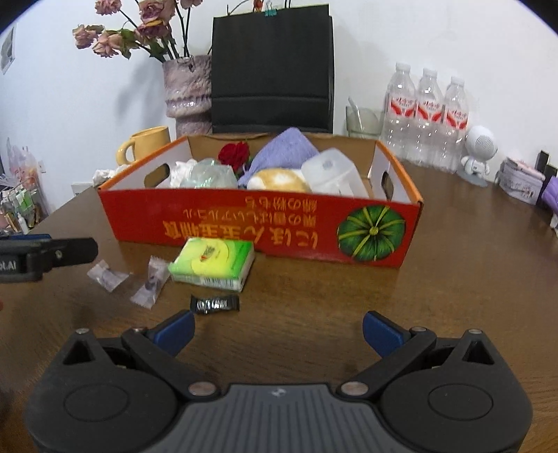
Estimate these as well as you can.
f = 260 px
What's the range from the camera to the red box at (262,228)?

The depth is 22.7 cm.

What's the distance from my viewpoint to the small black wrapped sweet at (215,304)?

About 19.3 cm from the camera.

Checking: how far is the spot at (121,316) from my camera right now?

I'd estimate 18.7 cm.

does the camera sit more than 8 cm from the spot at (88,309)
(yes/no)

Yes.

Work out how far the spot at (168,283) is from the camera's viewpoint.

About 21.9 cm from the camera.

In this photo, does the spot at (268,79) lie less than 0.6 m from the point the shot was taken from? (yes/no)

Yes.

